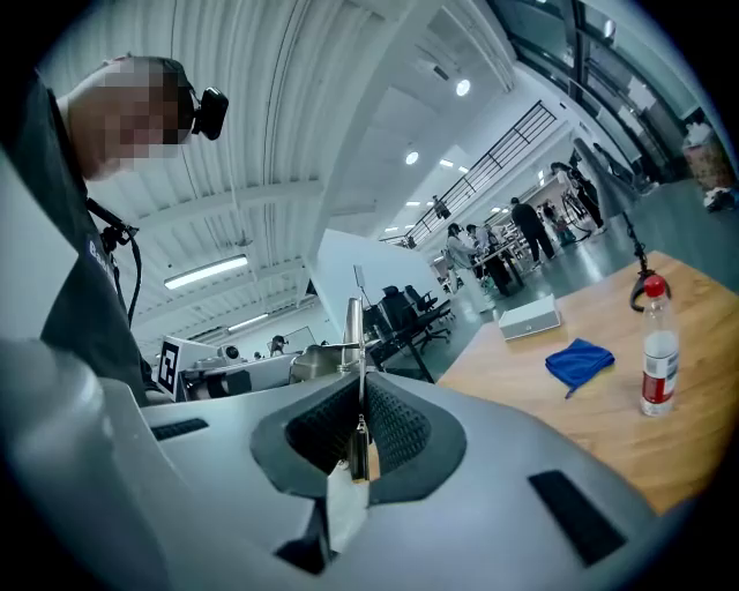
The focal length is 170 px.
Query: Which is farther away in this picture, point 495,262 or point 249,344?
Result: Probably point 249,344.
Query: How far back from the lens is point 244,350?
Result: Roughly 12.5 feet.
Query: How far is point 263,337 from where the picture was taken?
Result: 13.4 feet.
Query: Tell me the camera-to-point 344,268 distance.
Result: About 11.4 feet from the camera.
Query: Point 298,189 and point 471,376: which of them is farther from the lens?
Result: Point 298,189 is further.
